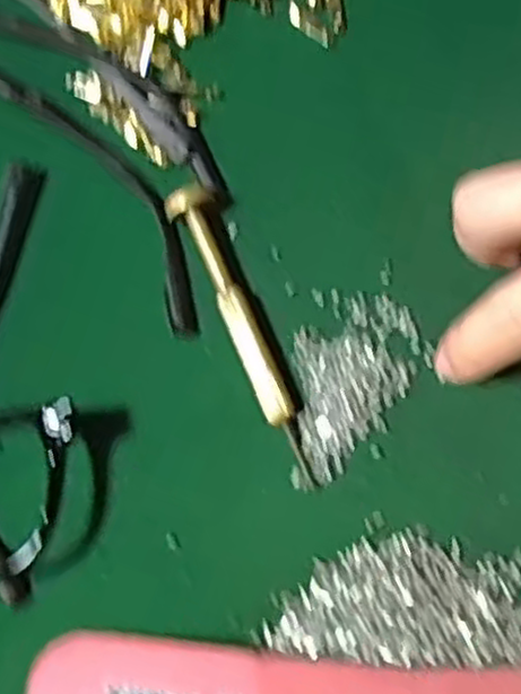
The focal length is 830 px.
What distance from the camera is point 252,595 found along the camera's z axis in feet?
0.789

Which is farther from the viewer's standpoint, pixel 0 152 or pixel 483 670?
pixel 0 152

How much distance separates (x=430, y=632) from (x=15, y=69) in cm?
22.0

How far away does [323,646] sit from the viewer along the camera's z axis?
230 mm

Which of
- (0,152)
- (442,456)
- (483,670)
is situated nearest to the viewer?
(483,670)

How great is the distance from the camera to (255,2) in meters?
0.279

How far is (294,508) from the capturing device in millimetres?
245

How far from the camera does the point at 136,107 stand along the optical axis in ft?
0.890

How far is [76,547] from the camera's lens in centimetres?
24.7

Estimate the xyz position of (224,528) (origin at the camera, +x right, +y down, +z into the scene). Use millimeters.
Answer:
(-10, 52, 246)

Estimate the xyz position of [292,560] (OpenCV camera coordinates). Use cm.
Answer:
(0.9, 6.0, 24.2)

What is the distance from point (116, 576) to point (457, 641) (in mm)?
95

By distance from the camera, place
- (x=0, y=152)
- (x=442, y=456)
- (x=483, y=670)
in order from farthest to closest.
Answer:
(x=0, y=152) > (x=442, y=456) > (x=483, y=670)

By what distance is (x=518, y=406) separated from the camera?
0.809 ft

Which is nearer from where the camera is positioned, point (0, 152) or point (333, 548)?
point (333, 548)

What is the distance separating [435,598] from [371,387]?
0.061 m

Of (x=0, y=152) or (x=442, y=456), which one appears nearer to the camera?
(x=442, y=456)

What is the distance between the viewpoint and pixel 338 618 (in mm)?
232

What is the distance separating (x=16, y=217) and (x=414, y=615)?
0.168 m

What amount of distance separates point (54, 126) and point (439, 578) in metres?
0.184

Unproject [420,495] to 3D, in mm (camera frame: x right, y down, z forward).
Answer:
(46, 43, 243)

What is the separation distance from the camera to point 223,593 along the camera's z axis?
9.50 inches

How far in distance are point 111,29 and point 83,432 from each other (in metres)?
0.136
